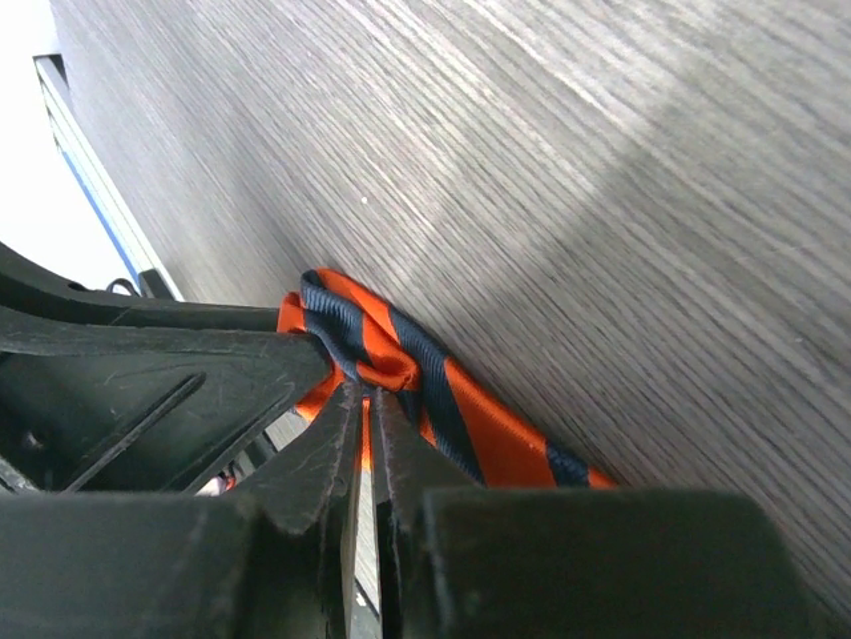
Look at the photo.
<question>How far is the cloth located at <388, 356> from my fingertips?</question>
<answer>Approximately 0.014 m.</answer>
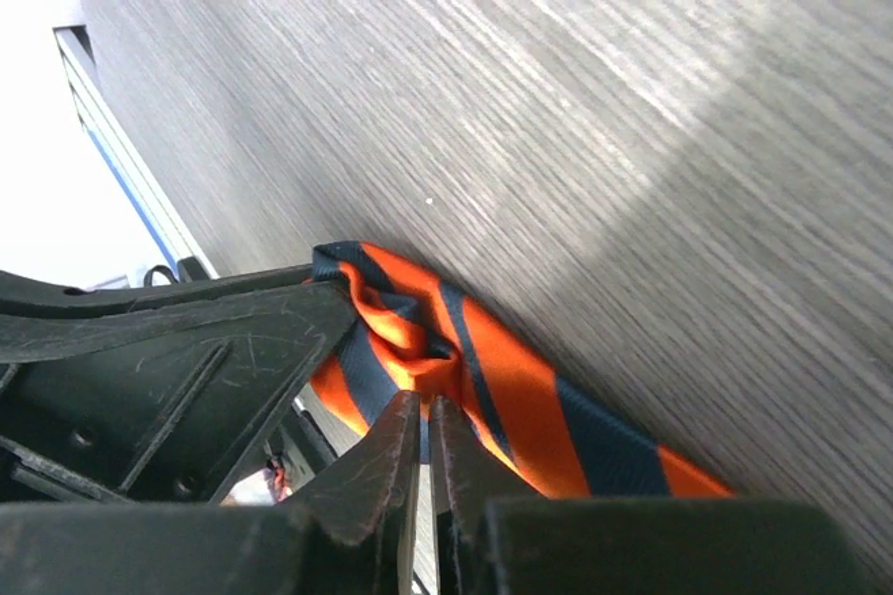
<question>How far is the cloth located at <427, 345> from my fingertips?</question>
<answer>Approximately 0.015 m.</answer>
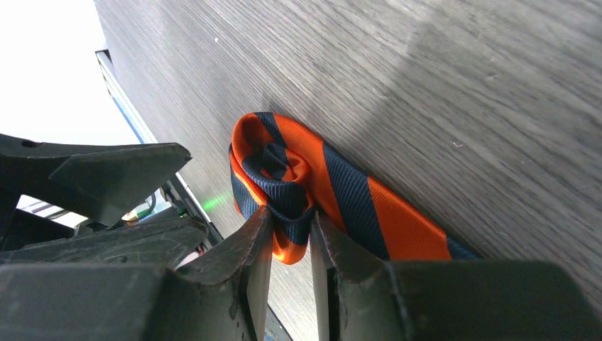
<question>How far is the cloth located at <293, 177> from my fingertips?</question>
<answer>Approximately 0.022 m.</answer>
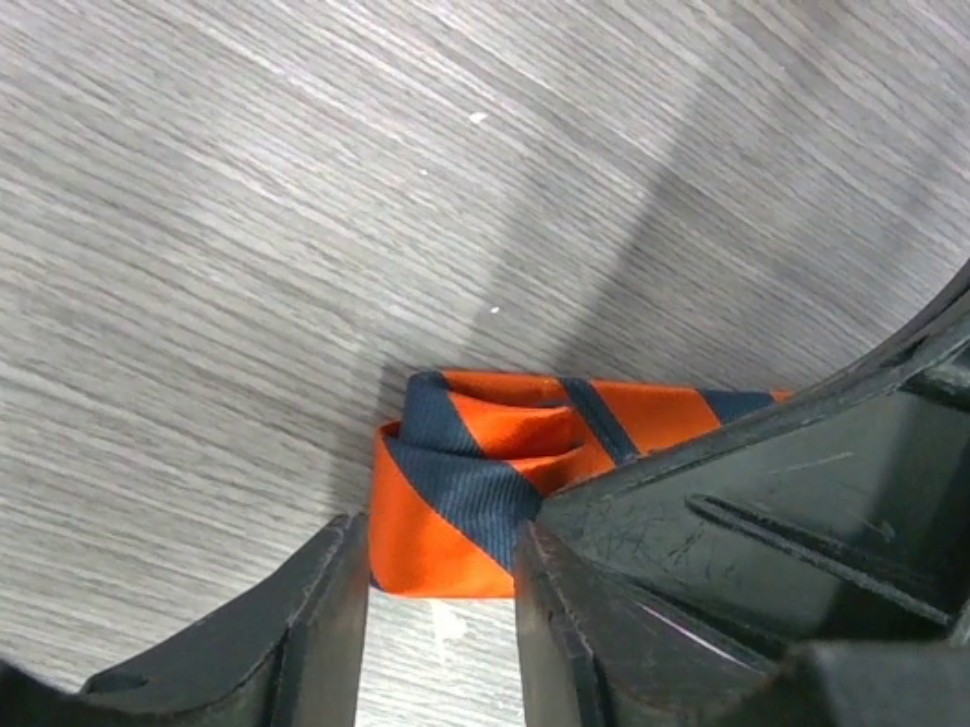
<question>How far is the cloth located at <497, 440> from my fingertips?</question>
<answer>Approximately 0.041 m.</answer>
